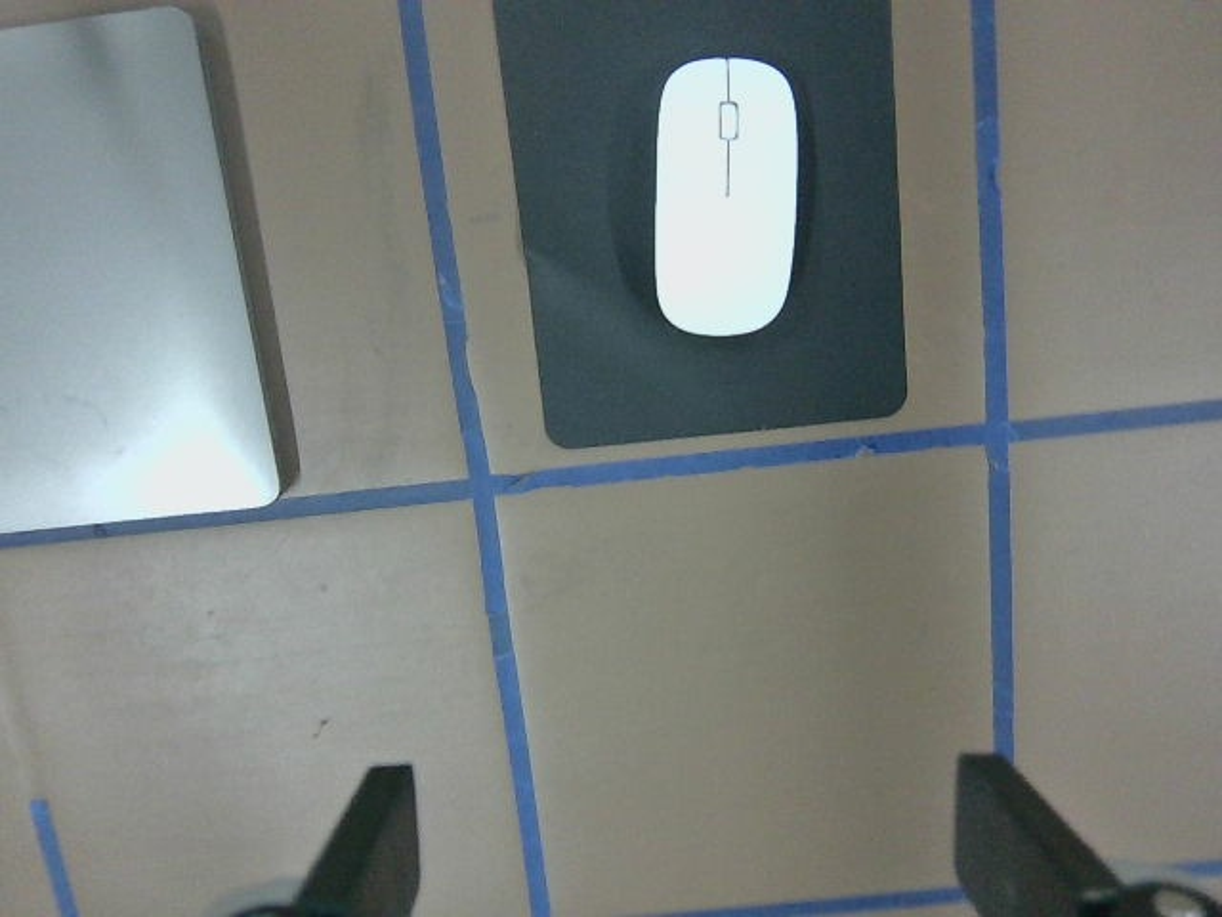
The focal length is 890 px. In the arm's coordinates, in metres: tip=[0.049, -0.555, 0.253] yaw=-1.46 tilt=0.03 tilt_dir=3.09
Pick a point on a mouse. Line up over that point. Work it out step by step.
Mouse: pixel (726, 190)
Going straight down, the gripper lands at: (647, 514)
Error right in the picture ≈ 0.035 m
Error up in the picture ≈ 0.139 m
Picture right, in the arm's axes = (cos(yaw), sin(yaw)) = (cos(-1.46), sin(-1.46)) = (0.111, -0.994)
Picture up, in the arm's axes = (-sin(yaw), cos(yaw)) = (0.994, 0.111)
Move = error right * picture right + error up * picture up = 0.035 * (0.111, -0.994) + 0.139 * (0.994, 0.111) = (0.142, -0.019) m
Goal = tip + move = (0.049, -0.555) + (0.142, -0.019) = (0.191, -0.574) m
Length of the move = sqrt(0.142^2 + (-0.019)^2) = 0.143 m
Already lined up (within 0.02 m)? 0.143 >= 0.02, so no
